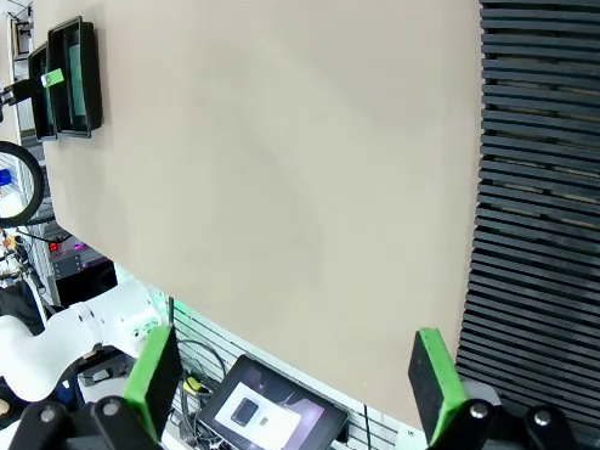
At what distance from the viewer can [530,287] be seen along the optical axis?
0.257 metres

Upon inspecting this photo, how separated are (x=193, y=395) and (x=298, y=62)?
0.801m

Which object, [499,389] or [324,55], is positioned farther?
[324,55]

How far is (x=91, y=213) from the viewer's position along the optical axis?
2.439ft

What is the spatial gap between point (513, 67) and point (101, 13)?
22.72 inches

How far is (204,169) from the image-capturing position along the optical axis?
47.9cm

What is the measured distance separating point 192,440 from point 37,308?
120.7 cm

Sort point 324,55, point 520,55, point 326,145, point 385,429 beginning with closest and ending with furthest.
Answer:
1. point 520,55
2. point 324,55
3. point 326,145
4. point 385,429

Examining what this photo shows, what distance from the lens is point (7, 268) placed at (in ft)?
6.879

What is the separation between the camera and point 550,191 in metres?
0.234

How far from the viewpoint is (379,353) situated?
1.272 feet

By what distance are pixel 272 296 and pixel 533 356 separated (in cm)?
27.9

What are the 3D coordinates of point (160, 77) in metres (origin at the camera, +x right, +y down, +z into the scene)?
(-0.169, -0.179, 0.489)

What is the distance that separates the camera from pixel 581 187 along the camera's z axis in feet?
0.719

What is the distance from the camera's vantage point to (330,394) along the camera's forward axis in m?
0.663

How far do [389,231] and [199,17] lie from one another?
294mm

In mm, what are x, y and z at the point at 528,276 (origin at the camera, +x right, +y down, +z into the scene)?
(149, 34, 255)

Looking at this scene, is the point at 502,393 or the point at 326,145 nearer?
the point at 502,393

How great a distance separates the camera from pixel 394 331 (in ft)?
1.213

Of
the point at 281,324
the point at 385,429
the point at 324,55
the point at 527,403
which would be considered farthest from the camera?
the point at 385,429

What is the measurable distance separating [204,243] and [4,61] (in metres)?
1.582

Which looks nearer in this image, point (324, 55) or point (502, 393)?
point (502, 393)

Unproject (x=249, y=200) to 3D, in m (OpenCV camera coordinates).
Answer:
(-0.052, -0.025, 0.444)
